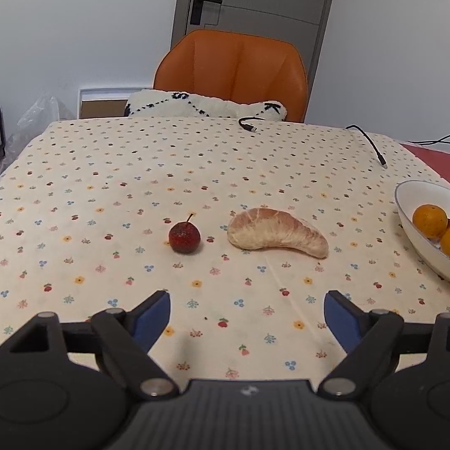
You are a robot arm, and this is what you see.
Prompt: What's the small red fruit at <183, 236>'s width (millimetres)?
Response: 25 mm.

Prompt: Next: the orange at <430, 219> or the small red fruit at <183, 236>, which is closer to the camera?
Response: The small red fruit.

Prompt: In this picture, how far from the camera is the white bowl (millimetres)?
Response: 355 mm.

